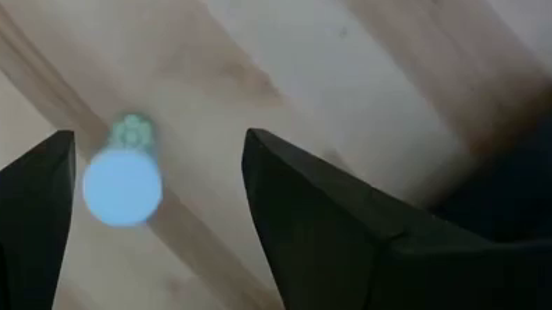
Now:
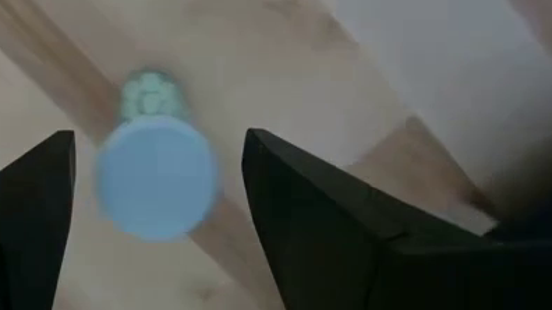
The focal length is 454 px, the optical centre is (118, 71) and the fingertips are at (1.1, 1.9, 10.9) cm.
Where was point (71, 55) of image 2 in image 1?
[74, 99]
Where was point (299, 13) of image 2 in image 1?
[241, 74]
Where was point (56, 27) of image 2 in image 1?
[63, 79]
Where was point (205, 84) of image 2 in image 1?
[172, 124]
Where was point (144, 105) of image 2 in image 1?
[126, 138]
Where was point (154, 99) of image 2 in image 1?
[133, 134]
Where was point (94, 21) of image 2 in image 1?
[91, 76]
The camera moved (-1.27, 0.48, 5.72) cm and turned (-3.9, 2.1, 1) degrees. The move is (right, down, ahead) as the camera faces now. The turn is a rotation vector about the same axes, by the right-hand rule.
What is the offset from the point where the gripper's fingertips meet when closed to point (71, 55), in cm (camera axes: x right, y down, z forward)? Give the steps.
In image 1: (74, 99)
Lens distortion: small
With the camera's turn undone = (74, 99) rotated by (3.9, -2.1, -1) degrees = (57, 69)
Shift in x = 57 − 71 = -14 px
Pixels from centre = 57 − 118 = -61 px
Depth = (focal length × move right − pixels from centre × move ahead) / shift = (454 × (-1.27) − (-61) × 5.72) / (-14) = (-576.58 − (-348.92)) / (-14) = -227.66 / (-14) = 16.3 cm
Right of the camera = (x − centre x) × depth / focal length = (71 − 118) × 16.3 / 454 = -1.7 cm
Down from the camera = (y − centre y) × depth / focal length = (55 − 71) × 16.3 / 454 = -0.6 cm
From the fingertips = (right, down, depth) − fingertips = (-1.7, -0.6, 16.3) − (1.1, 1.9, 10.9) = (-2.8, -2.5, 5.4) cm
Between the fingers? no
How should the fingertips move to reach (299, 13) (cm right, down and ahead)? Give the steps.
In image 1: (241, 74)
Lens distortion: small
With the camera's turn undone = (241, 74) rotated by (3.9, -2.1, -1) degrees = (223, 41)
Shift in x = 223 − 299 = -76 px
Pixels from centre = 223 − 118 = 105 px
Depth = (focal length × move right − pixels from centre × move ahead) / shift = (454 × (-1.27) − 105 × 5.72) / (-76) = (-576.58 − 600.6) / (-76) = -1177.18 / (-76) = 15.5 cm
Right of the camera = (x − centre x) × depth / focal length = (299 − 118) × 15.5 / 454 = 6.2 cm
Down from the camera = (y − centre y) × depth / focal length = (13 − 71) × 15.5 / 454 = -2.0 cm
From the fingertips = (right, down, depth) − fingertips = (6.2, -2.0, 15.5) − (1.1, 1.9, 10.9) = (5.1, -3.9, 4.6) cm
Between the fingers? no
